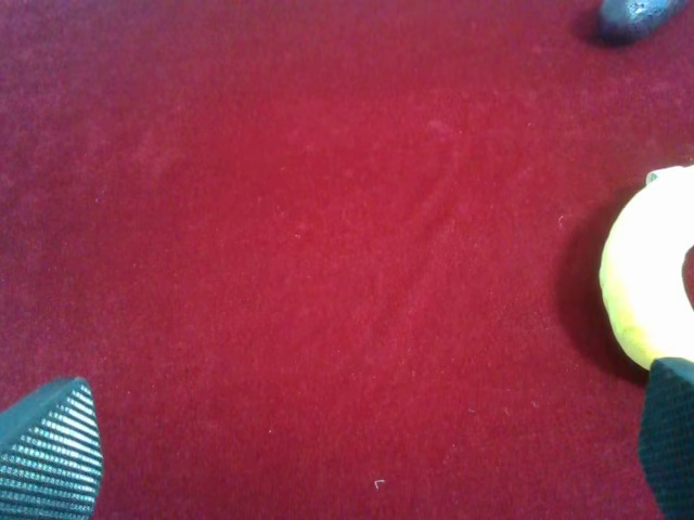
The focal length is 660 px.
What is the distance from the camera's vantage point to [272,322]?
15.63 inches

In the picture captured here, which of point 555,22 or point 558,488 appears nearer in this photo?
point 558,488

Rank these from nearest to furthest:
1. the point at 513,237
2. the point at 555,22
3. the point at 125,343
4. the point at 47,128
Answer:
the point at 125,343
the point at 513,237
the point at 47,128
the point at 555,22

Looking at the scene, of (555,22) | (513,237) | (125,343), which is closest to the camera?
(125,343)

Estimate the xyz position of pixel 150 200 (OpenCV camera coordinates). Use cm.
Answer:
(-13.5, -4.1, 44.7)

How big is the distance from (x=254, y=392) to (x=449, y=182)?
0.198 m

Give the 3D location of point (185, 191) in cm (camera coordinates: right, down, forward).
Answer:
(-11.2, -4.8, 45.2)

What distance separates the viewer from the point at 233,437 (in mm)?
359

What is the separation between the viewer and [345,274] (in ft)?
1.366

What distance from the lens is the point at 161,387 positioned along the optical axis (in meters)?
0.374

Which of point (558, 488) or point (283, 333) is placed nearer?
point (558, 488)

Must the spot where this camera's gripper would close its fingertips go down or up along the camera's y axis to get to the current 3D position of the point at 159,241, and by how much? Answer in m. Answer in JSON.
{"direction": "up", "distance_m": 0.041}

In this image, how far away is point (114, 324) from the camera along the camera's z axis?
395 millimetres

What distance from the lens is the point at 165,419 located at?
1.193 feet

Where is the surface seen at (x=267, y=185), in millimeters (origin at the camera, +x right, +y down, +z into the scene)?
(-57, -52, 456)

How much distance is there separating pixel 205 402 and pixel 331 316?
8.8 cm

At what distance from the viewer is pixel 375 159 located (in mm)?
470

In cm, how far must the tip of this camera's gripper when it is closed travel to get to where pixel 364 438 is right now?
24.9

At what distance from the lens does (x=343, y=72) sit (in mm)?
521

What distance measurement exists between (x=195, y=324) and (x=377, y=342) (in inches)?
4.30

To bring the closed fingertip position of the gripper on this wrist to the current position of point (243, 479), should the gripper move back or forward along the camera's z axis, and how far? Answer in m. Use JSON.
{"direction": "forward", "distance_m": 0.226}

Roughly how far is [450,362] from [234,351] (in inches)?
4.95

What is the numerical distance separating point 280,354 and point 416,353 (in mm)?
80

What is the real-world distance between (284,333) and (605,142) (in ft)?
0.899

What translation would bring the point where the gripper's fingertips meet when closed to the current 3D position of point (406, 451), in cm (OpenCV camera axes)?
(2.6, 7.4, 23.5)

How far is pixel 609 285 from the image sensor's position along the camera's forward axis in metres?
0.379

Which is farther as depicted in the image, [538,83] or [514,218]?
[538,83]
